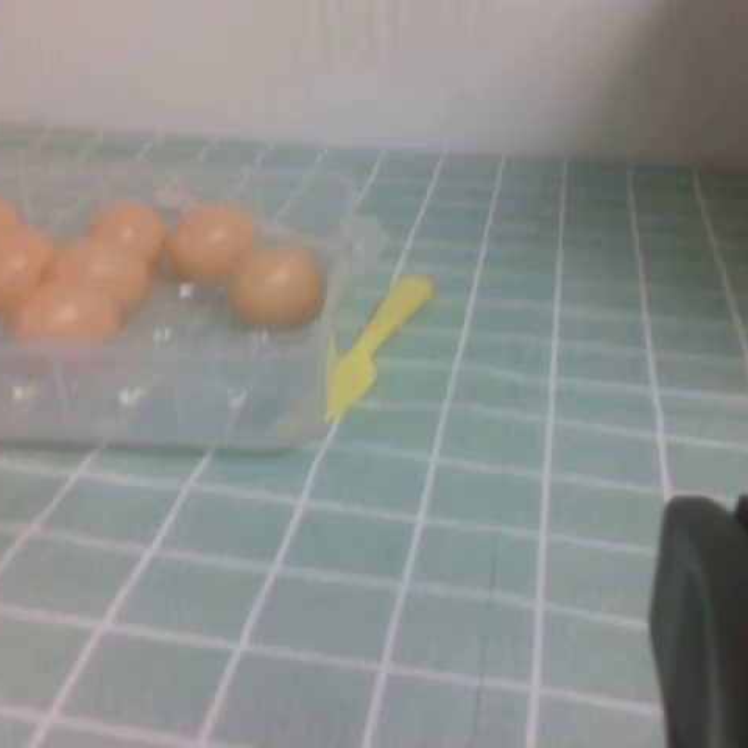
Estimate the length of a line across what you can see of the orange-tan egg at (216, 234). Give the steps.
Physical span ≈ 4.7 cm
Edge pixels: (181, 271), (239, 210)
Span in the image = sqrt((239 - 181)^2 + (271 - 210)^2) = 84 px
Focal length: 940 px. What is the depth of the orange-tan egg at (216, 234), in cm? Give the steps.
Depth = focal length * physical span / span in the image = 940 * 4.7 / 84 = 52.6 cm
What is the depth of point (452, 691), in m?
0.293
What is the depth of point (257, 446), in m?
0.405
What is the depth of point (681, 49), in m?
0.673
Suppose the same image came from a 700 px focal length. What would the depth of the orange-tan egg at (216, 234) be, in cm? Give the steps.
Depth = focal length * physical span / span in the image = 700 * 4.7 / 84 = 39.2 cm
